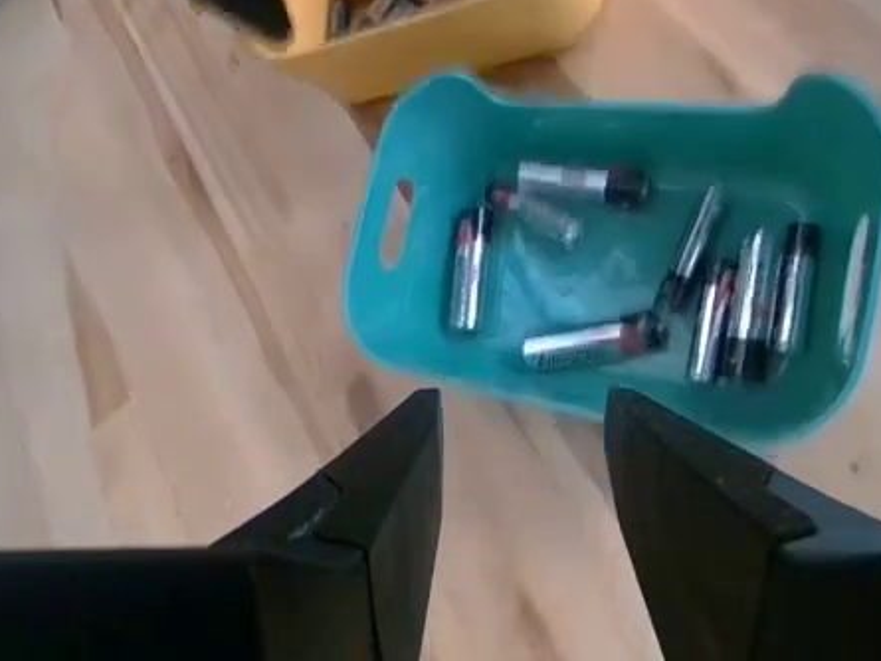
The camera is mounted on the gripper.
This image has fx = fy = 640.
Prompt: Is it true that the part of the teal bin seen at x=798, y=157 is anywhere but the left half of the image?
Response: yes

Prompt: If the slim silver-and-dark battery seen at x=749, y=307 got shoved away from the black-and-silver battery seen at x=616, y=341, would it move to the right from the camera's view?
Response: yes

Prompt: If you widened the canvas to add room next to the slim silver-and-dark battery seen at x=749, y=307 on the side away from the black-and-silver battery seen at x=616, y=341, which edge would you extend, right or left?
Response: right

